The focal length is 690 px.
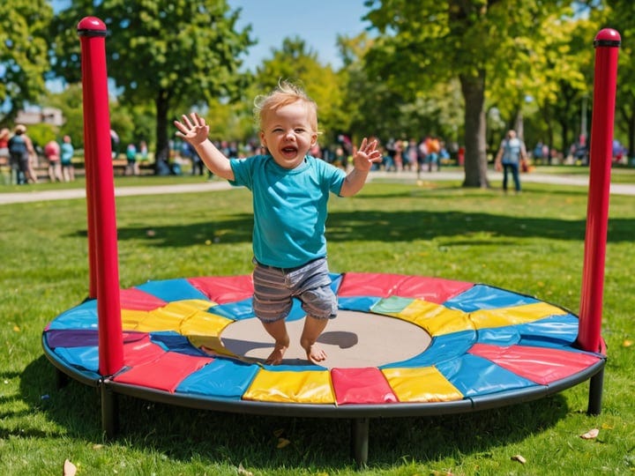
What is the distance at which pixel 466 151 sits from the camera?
64.2ft

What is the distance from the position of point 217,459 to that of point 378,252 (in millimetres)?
5497

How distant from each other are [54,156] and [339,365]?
23273mm

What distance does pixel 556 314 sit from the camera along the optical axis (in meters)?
4.35

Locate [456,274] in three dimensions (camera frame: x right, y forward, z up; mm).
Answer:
(1396, 6930, -368)

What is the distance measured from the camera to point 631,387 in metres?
3.93

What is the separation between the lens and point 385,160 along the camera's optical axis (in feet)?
123

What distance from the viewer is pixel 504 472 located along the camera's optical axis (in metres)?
2.88

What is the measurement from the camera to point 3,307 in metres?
5.63

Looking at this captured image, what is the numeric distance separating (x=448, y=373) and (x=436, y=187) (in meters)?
18.2

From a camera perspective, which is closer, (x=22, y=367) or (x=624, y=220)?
(x=22, y=367)

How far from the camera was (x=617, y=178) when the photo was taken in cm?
2688

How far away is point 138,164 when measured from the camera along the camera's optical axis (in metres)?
32.9

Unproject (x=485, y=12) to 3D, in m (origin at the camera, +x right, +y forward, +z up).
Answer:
(4.11, 16.86, 5.51)

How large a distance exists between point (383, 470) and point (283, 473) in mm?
420

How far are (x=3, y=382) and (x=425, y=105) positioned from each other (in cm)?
4905

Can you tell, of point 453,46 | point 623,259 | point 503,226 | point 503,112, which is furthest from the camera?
point 503,112

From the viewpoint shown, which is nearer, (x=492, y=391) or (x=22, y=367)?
(x=492, y=391)

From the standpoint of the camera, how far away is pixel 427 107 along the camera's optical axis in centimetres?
5062

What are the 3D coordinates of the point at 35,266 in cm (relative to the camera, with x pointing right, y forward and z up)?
(-308, 754, -31)

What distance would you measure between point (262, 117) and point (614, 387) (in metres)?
2.48

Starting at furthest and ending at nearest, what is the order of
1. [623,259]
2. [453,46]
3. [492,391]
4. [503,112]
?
[503,112]
[453,46]
[623,259]
[492,391]

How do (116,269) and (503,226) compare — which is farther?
(503,226)
